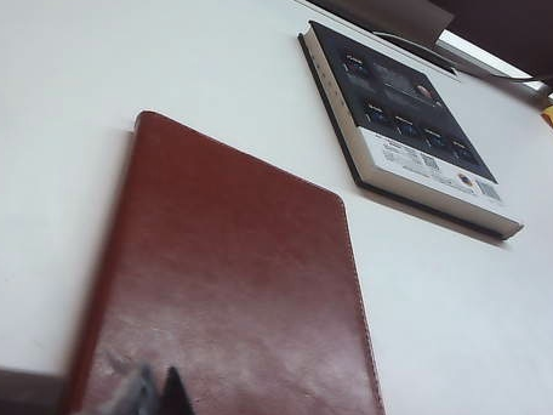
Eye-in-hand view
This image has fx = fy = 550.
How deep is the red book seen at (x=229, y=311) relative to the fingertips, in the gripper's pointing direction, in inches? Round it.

5 inches

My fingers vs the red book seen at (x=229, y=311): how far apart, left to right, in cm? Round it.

right 2 centimetres

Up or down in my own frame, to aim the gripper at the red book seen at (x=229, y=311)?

down

